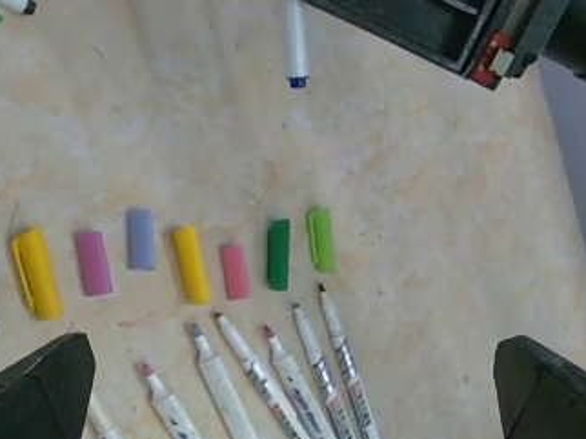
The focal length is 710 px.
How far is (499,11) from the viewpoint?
0.911ft

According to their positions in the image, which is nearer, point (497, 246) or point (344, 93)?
point (344, 93)

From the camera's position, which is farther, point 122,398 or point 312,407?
point 312,407

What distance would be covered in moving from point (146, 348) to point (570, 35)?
9.52 inches

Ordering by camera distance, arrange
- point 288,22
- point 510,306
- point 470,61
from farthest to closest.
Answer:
point 510,306
point 288,22
point 470,61

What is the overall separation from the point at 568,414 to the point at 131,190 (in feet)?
0.968

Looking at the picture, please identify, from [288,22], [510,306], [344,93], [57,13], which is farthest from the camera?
[510,306]

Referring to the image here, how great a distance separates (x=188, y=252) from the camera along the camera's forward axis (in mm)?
374

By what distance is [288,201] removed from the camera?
44.9 cm

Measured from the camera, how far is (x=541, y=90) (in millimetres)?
748

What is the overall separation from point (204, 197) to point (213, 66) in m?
0.082

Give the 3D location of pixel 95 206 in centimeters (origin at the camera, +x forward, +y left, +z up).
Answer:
(35.3, 9.8, 0.6)

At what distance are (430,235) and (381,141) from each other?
3.32 inches

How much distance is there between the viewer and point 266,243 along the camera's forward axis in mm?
429

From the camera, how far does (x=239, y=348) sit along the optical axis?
1.283 feet

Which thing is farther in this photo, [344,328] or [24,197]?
[344,328]

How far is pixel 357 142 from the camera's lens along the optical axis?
0.510 meters

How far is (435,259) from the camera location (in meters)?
0.552

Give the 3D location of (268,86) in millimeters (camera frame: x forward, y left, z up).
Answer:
(457, 16, 84)

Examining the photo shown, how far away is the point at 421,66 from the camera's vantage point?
589mm

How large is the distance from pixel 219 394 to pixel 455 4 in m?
0.224

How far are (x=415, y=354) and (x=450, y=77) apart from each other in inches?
9.77

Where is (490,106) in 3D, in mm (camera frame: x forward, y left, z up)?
(662, -182, 103)
